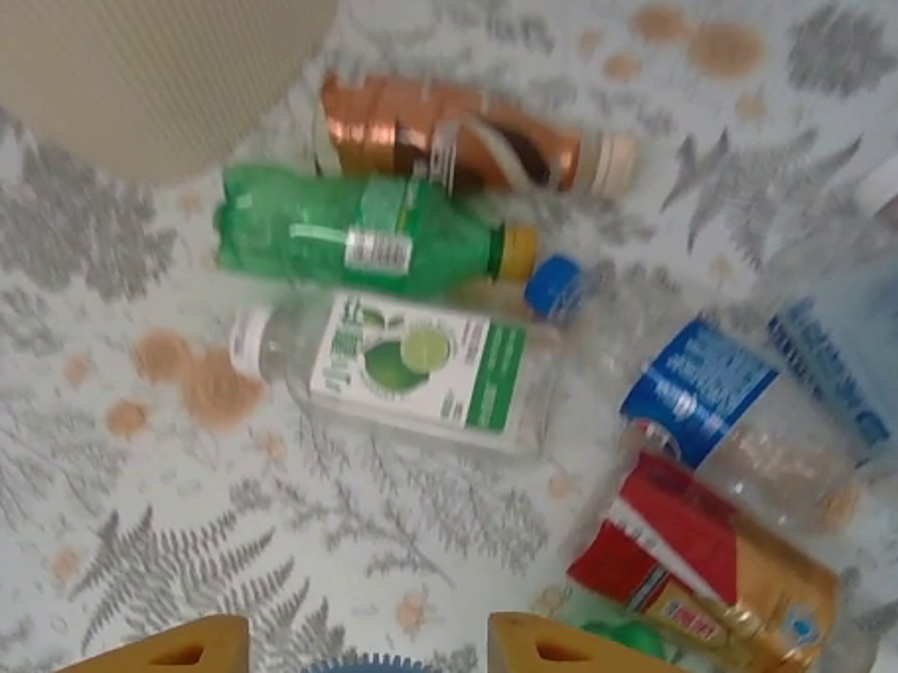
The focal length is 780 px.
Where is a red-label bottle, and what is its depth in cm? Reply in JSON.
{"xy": [719, 581], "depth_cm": 29.1}
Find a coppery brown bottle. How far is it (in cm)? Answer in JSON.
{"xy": [452, 141], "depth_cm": 38.9}
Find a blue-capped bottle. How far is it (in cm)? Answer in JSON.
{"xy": [699, 393], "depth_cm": 32.1}
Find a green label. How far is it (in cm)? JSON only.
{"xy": [413, 364], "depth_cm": 36.2}
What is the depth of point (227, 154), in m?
0.47
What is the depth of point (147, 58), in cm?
37.9
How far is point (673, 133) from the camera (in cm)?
42.7
